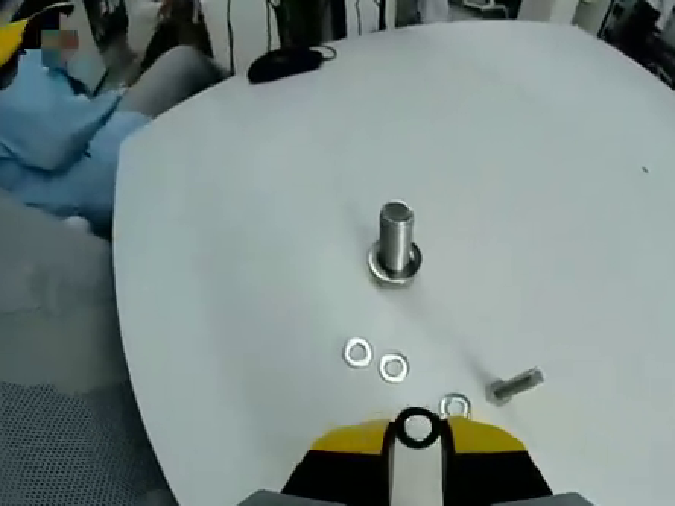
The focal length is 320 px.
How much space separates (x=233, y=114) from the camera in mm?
380

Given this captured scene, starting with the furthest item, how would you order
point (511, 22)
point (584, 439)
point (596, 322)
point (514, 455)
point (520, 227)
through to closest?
point (511, 22) → point (520, 227) → point (596, 322) → point (584, 439) → point (514, 455)

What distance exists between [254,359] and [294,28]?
2.14 metres

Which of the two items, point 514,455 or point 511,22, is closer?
point 514,455

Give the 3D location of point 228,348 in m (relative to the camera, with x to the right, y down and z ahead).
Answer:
(-0.081, 0.066, 0.215)

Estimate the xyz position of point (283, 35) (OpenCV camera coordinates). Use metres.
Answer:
(-0.424, -1.385, 1.707)

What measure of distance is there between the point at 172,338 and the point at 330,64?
414 mm

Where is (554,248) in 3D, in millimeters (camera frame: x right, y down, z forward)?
(175, -7, 219)

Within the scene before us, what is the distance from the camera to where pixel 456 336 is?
0.20 metres

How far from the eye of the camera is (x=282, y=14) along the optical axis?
158.0 cm

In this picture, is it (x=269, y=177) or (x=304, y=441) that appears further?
(x=269, y=177)

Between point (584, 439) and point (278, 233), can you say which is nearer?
point (584, 439)

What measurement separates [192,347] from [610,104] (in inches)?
25.39

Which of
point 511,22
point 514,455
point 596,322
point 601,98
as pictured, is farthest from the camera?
point 511,22

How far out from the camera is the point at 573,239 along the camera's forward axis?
22.1 centimetres

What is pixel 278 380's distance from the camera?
0.20 metres

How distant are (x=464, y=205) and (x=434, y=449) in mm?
191

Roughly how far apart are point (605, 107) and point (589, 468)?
0.51 m

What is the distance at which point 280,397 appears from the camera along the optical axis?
0.631 feet

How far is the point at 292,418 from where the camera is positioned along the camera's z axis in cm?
18.4

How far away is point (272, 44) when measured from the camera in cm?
171.7

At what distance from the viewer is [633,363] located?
15.5 centimetres

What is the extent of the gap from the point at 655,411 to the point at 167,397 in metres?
0.38
